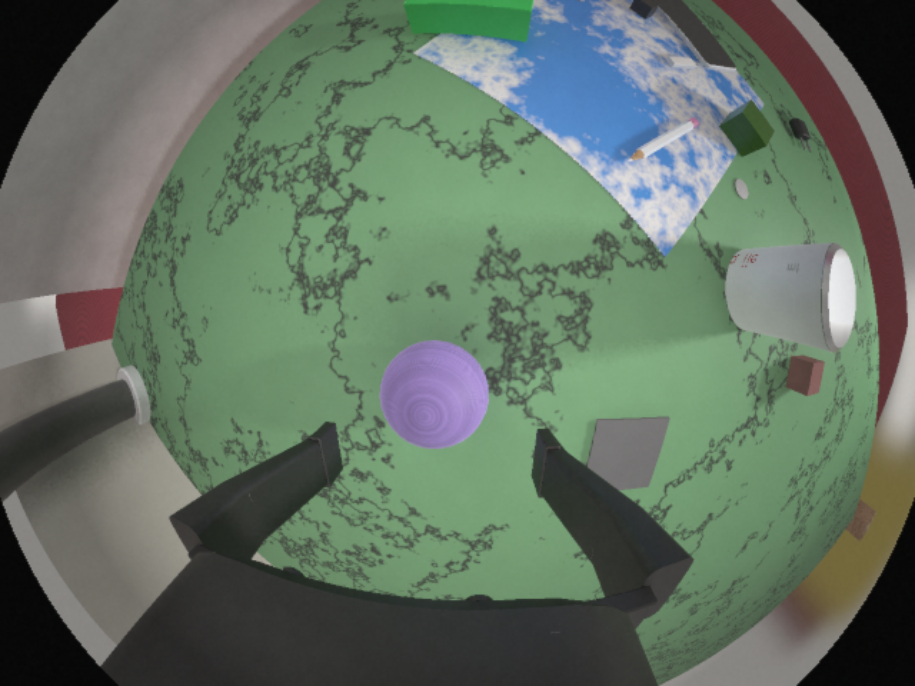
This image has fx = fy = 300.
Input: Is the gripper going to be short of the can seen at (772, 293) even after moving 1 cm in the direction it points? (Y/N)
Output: Y
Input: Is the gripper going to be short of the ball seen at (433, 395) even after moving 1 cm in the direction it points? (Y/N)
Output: Y
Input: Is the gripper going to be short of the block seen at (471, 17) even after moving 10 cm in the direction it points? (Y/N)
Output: N
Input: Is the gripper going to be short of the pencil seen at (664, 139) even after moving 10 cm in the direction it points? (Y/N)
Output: N
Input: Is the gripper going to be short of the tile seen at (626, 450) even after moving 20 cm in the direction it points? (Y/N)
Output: N
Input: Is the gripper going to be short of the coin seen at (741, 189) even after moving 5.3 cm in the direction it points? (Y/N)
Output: Y
